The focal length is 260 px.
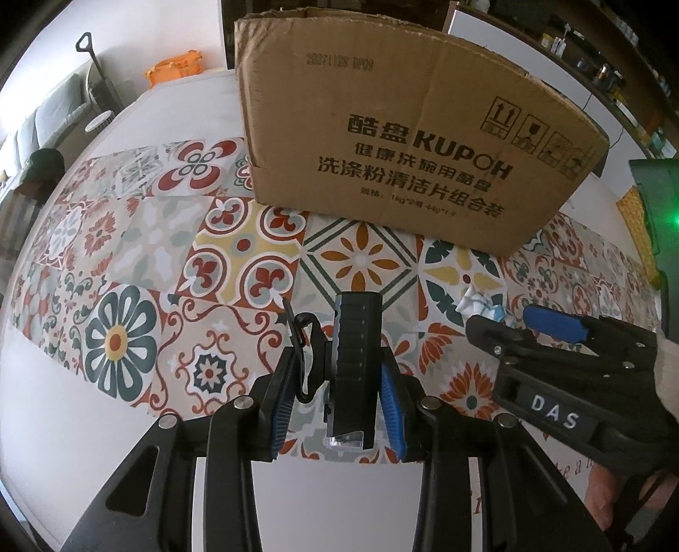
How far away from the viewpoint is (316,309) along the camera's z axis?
0.176m

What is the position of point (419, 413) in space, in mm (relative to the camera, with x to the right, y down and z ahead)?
(26, 40, 73)

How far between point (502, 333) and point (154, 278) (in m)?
0.243

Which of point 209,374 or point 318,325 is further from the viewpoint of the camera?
point 209,374

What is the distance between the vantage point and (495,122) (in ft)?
0.323

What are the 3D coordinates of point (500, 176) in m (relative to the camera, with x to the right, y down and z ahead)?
(0.103, -0.071, 0.129)

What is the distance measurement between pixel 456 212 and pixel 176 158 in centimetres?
29.7

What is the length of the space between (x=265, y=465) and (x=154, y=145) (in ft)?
1.250

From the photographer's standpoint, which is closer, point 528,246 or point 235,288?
point 235,288

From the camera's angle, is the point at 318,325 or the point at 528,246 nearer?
the point at 318,325

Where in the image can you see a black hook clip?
(307,361)

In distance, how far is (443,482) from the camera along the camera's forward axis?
0.045 meters

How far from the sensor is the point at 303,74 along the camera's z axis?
0.099 meters

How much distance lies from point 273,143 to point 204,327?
0.130 meters

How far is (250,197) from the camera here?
212 millimetres

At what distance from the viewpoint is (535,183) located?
0.123m

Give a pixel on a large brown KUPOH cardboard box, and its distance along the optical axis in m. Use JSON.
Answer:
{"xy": [408, 139], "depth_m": 0.126}

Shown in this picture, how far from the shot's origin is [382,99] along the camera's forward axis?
10.6 centimetres

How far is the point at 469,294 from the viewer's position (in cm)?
17.5
